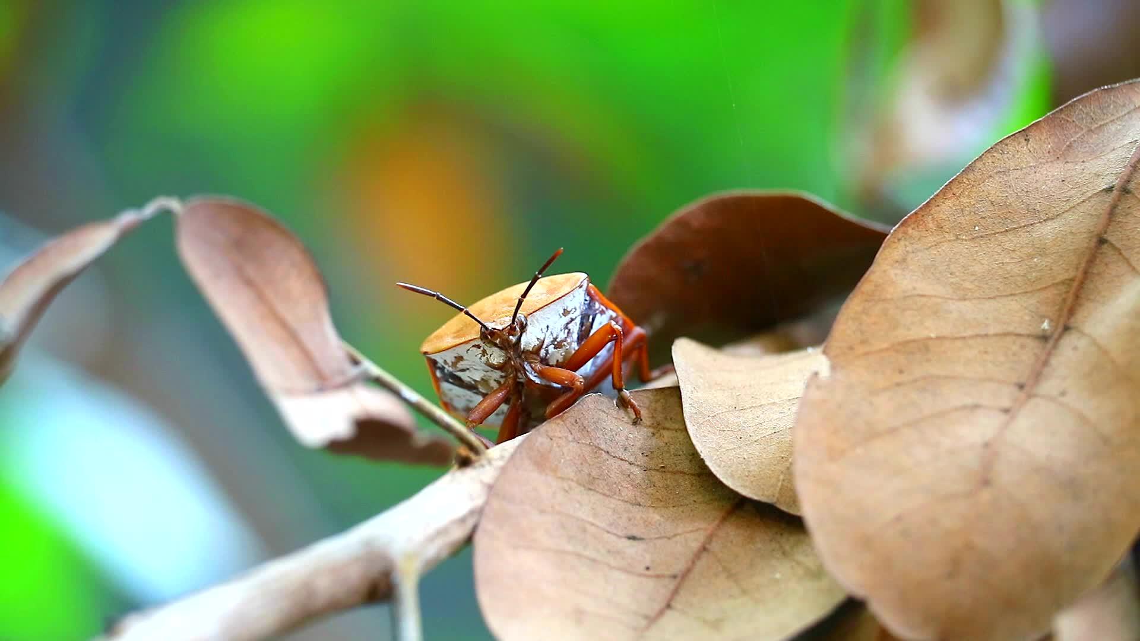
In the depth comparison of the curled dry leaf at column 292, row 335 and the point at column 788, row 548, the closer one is the point at column 788, row 548.
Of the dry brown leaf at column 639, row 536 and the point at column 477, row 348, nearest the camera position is the dry brown leaf at column 639, row 536.
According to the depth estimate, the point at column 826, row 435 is 8.4 centimeters from the camera.
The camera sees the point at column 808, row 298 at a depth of 13.5 centimeters.
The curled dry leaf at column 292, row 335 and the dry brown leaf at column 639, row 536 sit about 4.2 centimeters from each other.
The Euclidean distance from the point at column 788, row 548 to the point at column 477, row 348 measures 4.7 centimeters.
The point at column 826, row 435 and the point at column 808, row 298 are 5.3 centimeters apart.
